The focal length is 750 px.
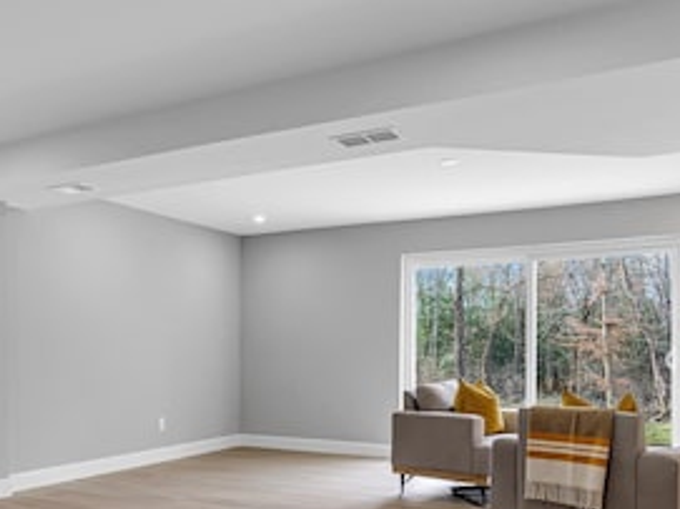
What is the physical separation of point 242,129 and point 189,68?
48cm

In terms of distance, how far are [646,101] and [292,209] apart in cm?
427

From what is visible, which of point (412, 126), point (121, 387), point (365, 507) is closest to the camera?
point (412, 126)

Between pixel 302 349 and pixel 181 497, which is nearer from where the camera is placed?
pixel 181 497

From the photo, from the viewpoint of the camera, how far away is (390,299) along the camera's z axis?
8668 mm

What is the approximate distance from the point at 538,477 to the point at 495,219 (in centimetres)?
465

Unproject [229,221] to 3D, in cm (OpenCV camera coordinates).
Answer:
(-128, -34, 853)

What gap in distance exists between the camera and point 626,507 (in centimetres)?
373

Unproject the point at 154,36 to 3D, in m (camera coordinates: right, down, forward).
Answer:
(-0.92, -1.05, 3.75)

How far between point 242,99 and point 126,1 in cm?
121

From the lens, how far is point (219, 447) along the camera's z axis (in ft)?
28.5

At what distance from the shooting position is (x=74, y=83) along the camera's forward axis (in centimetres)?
431

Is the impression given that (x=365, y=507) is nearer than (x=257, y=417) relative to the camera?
Yes

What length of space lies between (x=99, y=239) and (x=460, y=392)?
368 cm

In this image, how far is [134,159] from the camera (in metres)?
4.87

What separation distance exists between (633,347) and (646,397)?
503 mm

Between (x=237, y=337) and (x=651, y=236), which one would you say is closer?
(x=651, y=236)

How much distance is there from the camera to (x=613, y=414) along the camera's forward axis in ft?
12.6

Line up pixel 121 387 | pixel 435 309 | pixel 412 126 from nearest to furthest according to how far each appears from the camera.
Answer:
pixel 412 126 < pixel 121 387 < pixel 435 309

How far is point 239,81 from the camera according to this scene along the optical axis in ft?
14.4

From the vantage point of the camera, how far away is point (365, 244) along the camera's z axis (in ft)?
29.1

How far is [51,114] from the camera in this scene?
480 cm

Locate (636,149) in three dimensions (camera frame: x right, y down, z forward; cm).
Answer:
(179, -61, 507)
